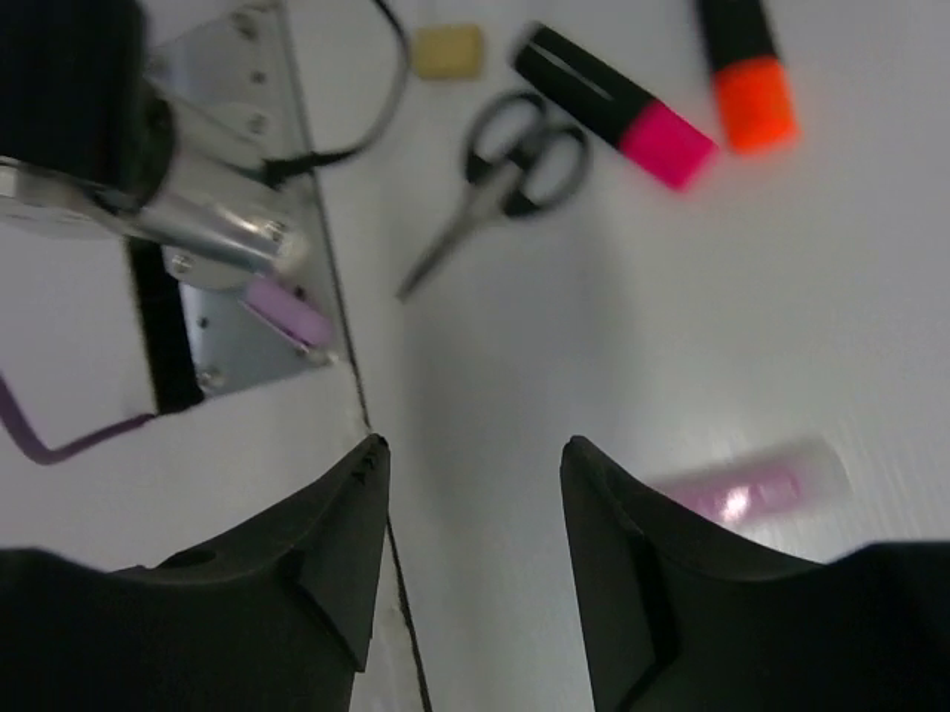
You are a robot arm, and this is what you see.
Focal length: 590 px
- To separate the pink-and-black marker at (x=618, y=110) from the tan eraser by inserting the gripper between them, on which side of the tan eraser does it enter in the image, left or right?
- right
- Is the orange-and-black marker at (x=750, y=82) more or less of a hazard to an arm working on the right side of the view than to one on the left?
- more
- With a horizontal ruler's zero at the left edge of the photo, which has the smaller reading, the tan eraser or the pink-and-black marker at (x=618, y=110)?
- the tan eraser
- In an image editor, if I drag the gripper horizontally until it overlaps the orange-and-black marker at (x=750, y=82), which direction, left or right, do I drag?
- right
